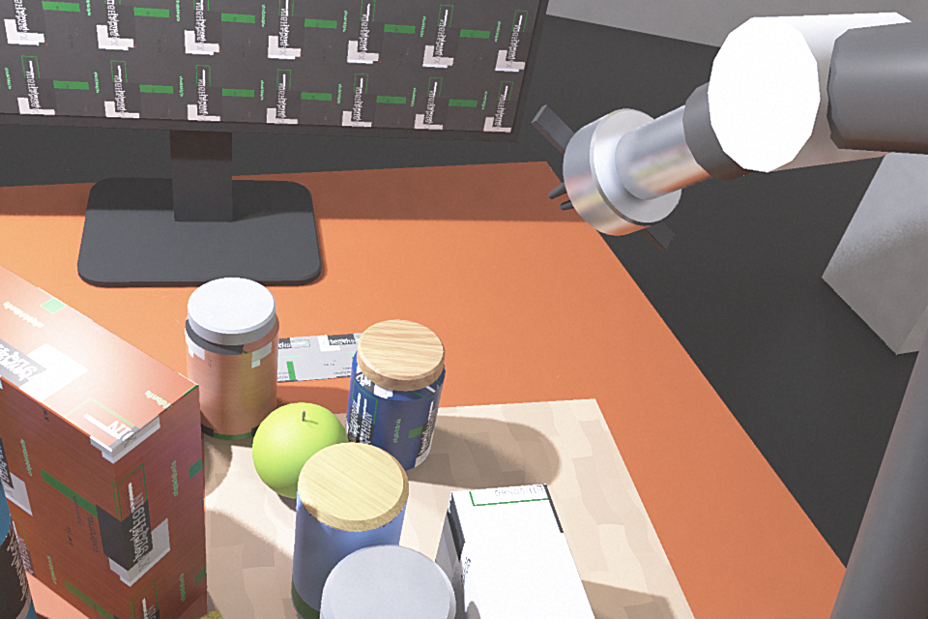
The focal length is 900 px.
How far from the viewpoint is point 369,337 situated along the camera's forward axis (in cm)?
66.0

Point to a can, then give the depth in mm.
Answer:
(343, 515), 518 mm

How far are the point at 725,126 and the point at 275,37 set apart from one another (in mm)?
444

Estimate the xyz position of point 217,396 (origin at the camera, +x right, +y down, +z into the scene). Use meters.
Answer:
(-0.181, 0.064, 0.664)

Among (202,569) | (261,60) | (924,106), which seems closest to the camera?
(924,106)

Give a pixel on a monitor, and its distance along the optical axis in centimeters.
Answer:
[253, 89], 80.2 centimeters

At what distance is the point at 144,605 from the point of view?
53.7 cm

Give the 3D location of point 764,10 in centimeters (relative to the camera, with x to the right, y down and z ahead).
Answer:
(111.1, -110.7, 334.7)

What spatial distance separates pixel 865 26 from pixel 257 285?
0.43m

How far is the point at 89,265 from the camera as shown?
0.82 m

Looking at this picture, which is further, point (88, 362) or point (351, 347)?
point (351, 347)

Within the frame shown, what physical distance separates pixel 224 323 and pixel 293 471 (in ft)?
0.37

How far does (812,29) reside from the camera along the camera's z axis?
0.43m

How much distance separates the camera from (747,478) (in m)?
0.76

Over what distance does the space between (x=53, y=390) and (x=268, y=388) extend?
23.0 centimetres

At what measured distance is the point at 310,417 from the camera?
0.65 m

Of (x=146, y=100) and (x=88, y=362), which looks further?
(x=146, y=100)

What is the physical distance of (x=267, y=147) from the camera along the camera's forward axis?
2390 mm

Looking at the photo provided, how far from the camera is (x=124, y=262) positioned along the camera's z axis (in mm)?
827
